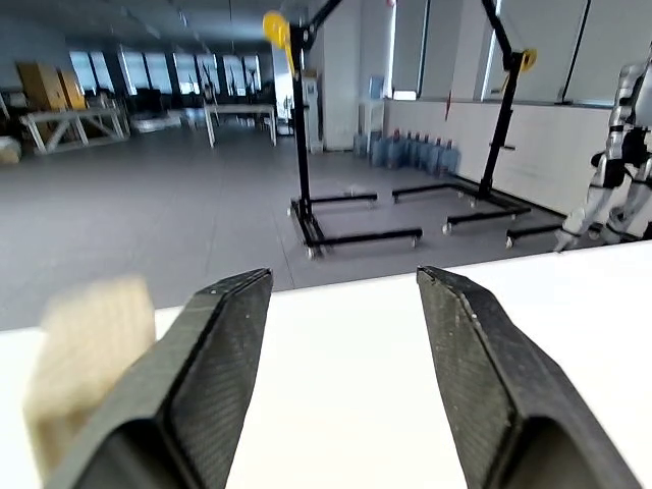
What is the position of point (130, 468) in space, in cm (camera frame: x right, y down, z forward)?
(-3.3, 3.4, 5.0)

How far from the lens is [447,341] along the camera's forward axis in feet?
0.249

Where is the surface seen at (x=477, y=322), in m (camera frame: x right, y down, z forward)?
(0.029, 0.013, 0.065)

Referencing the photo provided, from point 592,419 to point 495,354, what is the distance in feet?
0.055

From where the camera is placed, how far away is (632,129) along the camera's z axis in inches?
50.54

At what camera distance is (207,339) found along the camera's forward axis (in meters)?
0.061

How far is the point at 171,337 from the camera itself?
6.1cm

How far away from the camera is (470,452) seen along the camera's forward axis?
0.212 feet

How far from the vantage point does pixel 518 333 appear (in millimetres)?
62

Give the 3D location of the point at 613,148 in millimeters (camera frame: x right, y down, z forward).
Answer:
(1207, -489, 1340)

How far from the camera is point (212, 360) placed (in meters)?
0.061

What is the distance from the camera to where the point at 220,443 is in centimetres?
6.4

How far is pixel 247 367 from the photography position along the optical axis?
0.078 meters
